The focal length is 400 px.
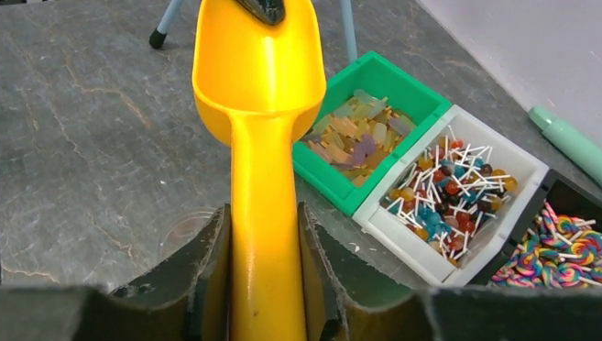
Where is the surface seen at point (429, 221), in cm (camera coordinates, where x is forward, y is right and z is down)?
(43.9, 13.7, 5.5)

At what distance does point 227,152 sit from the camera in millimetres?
465

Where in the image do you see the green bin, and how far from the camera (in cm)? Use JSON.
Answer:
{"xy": [357, 132], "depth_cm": 48.8}

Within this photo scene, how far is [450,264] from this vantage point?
38.3cm

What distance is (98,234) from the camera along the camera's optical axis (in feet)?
1.231

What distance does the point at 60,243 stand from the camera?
36.2 cm

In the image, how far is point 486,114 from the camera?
601 millimetres

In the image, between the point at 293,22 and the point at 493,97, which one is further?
the point at 493,97

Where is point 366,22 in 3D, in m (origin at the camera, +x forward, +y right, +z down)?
(0.687, 0.111, -0.254)

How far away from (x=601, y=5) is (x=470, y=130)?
267 millimetres

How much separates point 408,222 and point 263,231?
33.2 centimetres

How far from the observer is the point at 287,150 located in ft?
0.477

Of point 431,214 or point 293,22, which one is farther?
point 431,214

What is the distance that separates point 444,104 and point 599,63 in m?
0.255

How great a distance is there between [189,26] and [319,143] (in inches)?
11.54

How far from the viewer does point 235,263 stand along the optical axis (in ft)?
0.327

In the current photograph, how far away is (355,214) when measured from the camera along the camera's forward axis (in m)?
0.410

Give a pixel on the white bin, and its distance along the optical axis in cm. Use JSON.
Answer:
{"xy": [443, 192], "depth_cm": 46.7}

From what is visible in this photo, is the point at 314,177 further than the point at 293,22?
Yes

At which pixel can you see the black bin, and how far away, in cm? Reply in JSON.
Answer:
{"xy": [567, 251], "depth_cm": 42.3}
